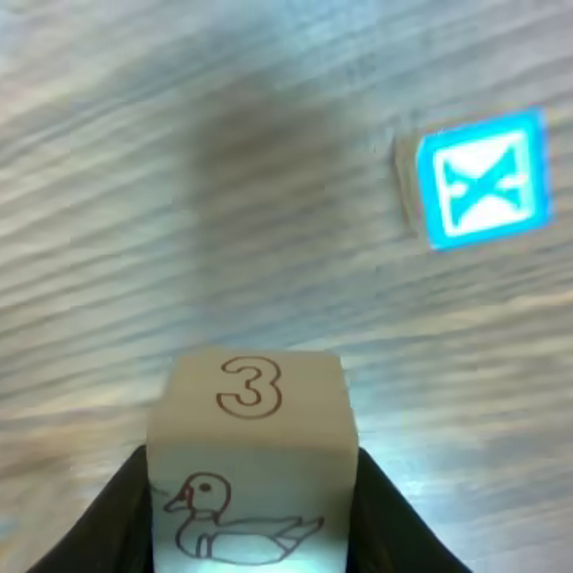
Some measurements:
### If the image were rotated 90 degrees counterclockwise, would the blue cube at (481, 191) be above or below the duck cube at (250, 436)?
Above.

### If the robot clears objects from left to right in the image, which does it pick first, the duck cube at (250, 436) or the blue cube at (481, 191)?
The duck cube.

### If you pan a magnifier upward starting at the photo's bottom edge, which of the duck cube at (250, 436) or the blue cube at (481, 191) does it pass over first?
The duck cube.

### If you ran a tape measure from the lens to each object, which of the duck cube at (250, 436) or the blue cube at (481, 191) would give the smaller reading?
The duck cube.

